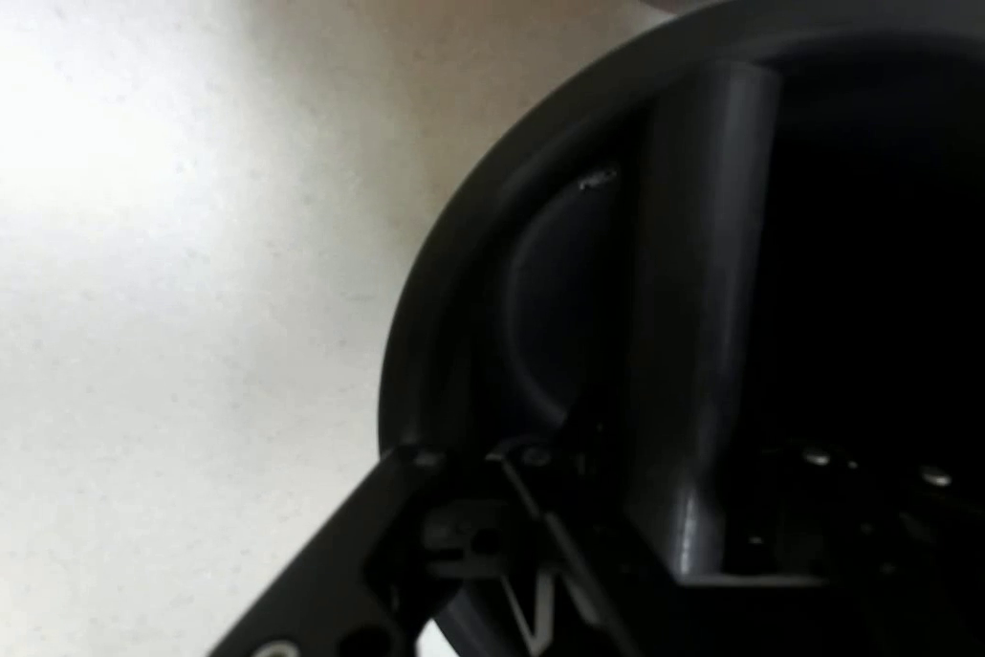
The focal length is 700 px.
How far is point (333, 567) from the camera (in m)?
0.094
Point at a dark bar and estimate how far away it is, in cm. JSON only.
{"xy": [711, 116], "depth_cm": 11.9}
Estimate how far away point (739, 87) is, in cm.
11.8
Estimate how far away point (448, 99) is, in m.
0.264
